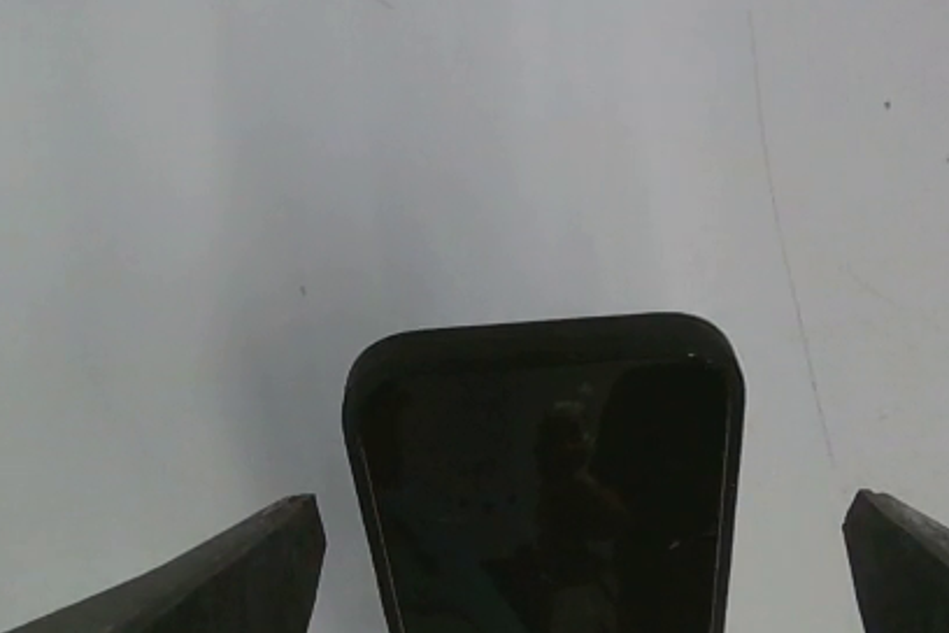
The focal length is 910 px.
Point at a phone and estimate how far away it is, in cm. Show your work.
Pixel: (547, 464)
Edge pixels: (377, 577), (730, 550)
Span in pixels = √((730 − 377)² + (577 − 550)²) = 354 px
True span ≈ 7.4 cm
Distance from the camera = focal length × true span ÷ span in pixels = 910 × 7.4 ÷ 354 = 19.0 cm
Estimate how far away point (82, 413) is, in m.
0.326
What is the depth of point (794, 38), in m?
0.363
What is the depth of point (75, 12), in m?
0.347
